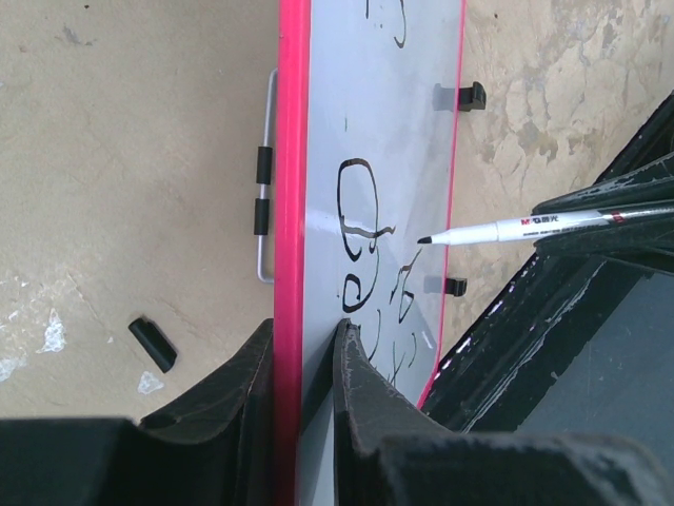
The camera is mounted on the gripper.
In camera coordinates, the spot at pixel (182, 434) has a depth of 6.1 cm.
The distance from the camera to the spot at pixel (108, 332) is 30.4 cm.
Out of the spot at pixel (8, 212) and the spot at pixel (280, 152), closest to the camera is the spot at pixel (280, 152).
